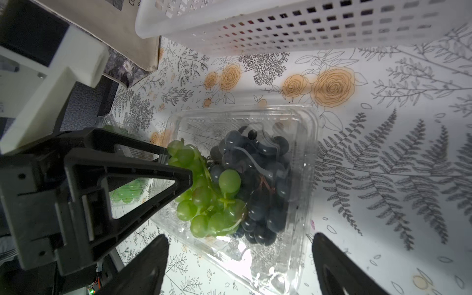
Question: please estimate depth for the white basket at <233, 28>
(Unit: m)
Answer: around 0.162 m

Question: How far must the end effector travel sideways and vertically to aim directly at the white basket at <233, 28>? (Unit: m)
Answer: left by 0.006 m, up by 0.114 m

